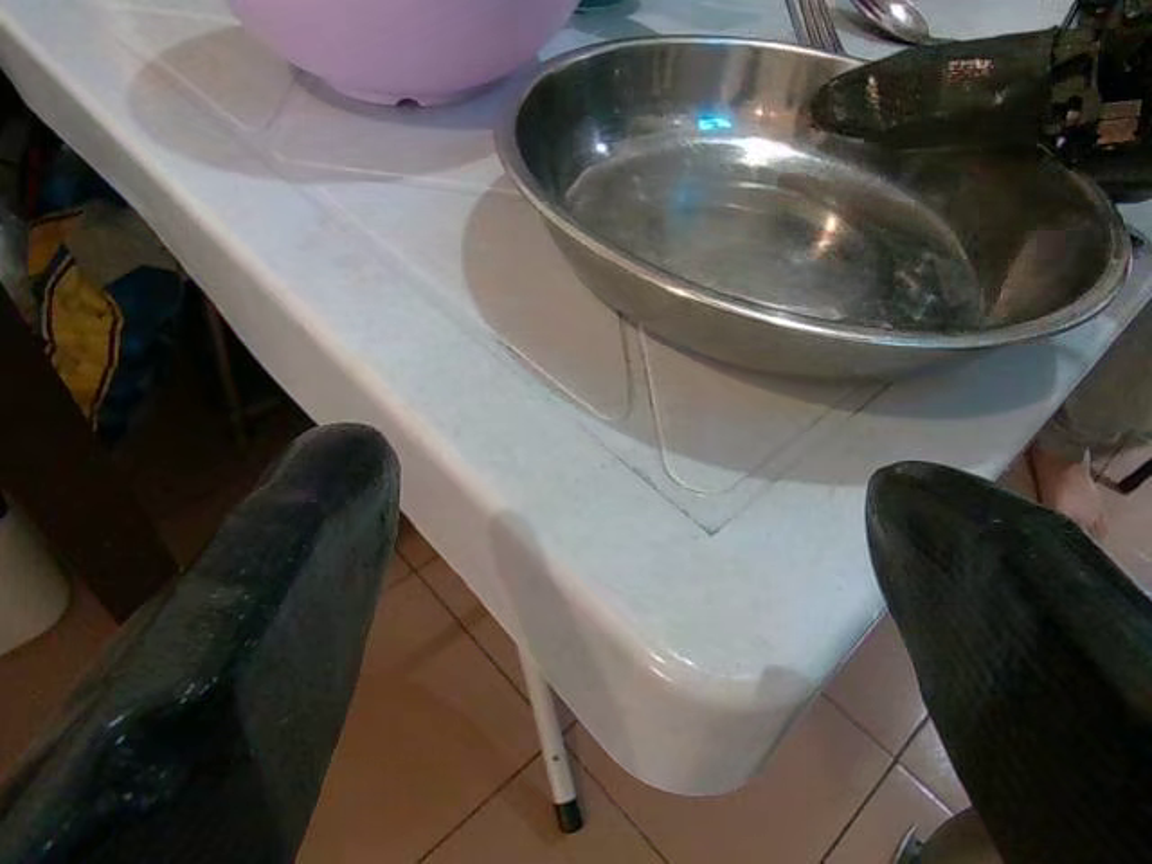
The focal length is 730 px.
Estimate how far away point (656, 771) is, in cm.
15.3
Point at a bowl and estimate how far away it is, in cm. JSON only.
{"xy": [769, 243], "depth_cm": 23.5}
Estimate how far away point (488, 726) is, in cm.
85.6
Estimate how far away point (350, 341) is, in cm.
18.4
